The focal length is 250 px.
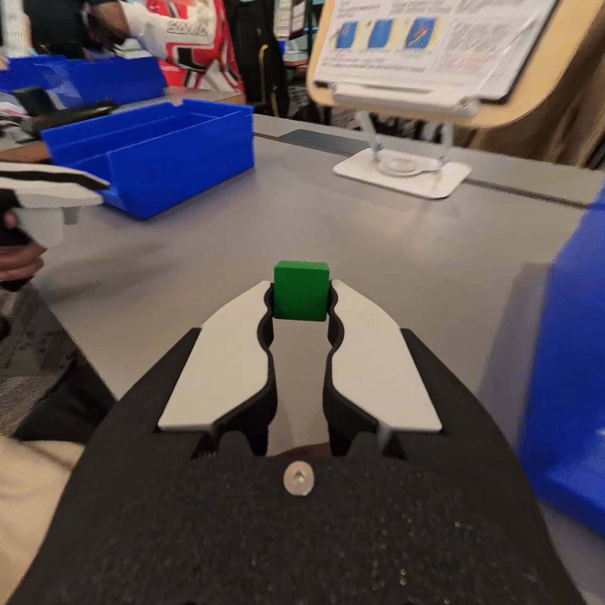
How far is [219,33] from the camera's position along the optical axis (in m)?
1.040

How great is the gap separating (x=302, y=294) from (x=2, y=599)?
12.78 inches

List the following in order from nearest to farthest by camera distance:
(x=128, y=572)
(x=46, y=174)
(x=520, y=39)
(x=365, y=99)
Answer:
(x=128, y=572) → (x=46, y=174) → (x=520, y=39) → (x=365, y=99)

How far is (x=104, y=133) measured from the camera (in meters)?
0.470

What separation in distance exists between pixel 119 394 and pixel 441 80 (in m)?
0.505

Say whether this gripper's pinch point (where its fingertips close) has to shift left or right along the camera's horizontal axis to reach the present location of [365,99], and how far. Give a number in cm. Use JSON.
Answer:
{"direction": "right", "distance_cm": 9.2}

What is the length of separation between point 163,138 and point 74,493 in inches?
17.55

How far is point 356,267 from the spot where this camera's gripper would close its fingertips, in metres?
0.185

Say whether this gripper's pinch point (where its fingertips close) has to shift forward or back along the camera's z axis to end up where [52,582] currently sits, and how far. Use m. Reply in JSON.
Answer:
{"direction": "back", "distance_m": 0.104}

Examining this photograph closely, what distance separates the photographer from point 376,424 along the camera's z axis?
0.208 ft

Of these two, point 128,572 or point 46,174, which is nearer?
point 128,572

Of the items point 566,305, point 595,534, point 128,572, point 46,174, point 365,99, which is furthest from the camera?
point 365,99

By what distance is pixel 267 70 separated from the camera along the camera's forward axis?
4.226ft

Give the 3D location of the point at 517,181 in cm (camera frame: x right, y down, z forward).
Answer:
(38.4, -21.7, 45.3)

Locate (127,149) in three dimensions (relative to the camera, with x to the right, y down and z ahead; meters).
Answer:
(-0.231, -0.202, 0.334)

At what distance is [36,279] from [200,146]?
11.82 inches

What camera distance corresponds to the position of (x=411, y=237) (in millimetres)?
351

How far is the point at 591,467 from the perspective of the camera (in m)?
0.139

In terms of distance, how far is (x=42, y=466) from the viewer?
0.834 ft

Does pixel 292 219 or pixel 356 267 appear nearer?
pixel 356 267

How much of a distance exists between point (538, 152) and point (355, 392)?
1.919 metres

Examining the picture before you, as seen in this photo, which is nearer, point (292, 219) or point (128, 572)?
point (128, 572)

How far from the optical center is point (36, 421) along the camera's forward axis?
12.50 inches

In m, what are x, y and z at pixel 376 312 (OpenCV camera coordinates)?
(0.030, 0.004, 0.102)

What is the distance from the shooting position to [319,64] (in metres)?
0.412

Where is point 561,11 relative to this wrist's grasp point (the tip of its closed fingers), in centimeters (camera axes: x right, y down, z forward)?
(27.0, -29.3, 12.1)

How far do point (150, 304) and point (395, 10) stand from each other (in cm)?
49.6
